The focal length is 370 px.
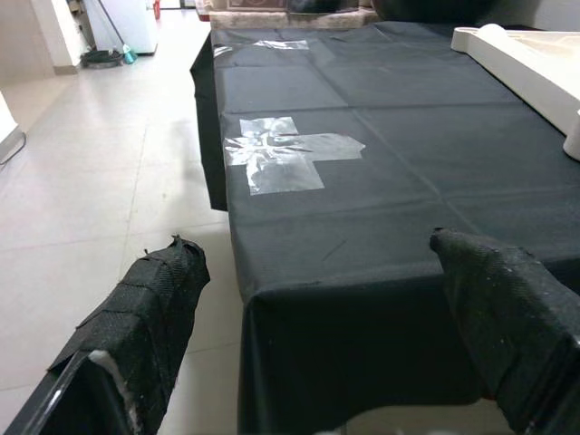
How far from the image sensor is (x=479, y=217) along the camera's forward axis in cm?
25.4

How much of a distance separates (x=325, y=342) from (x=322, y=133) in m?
0.225

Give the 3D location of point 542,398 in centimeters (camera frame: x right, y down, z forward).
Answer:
(4.2, 3.1, 6.4)

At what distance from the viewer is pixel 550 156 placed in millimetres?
339

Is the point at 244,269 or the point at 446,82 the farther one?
the point at 446,82

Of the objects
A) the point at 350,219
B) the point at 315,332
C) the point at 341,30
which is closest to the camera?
the point at 315,332

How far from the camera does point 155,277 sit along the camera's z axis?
78 mm

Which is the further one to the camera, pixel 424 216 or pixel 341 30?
pixel 341 30

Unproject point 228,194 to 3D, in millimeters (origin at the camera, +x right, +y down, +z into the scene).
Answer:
(-50, -16, 275)

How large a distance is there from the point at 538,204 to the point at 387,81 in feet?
1.037

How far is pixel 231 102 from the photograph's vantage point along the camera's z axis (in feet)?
1.423

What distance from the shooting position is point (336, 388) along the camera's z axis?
209 mm

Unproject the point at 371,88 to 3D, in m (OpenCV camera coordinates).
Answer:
(0.100, -0.170, 0.493)

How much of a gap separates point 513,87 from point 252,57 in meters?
0.393

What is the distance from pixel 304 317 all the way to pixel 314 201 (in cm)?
9.6

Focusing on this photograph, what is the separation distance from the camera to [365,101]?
448mm

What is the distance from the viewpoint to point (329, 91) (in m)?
0.477

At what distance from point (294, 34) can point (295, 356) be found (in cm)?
74.5

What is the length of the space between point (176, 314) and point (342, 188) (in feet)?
0.698

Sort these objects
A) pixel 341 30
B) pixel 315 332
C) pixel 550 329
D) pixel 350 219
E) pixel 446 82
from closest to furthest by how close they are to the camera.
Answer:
pixel 550 329
pixel 315 332
pixel 350 219
pixel 446 82
pixel 341 30

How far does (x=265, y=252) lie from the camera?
0.217 m

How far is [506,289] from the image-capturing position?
7.2cm

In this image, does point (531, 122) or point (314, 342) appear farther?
point (531, 122)
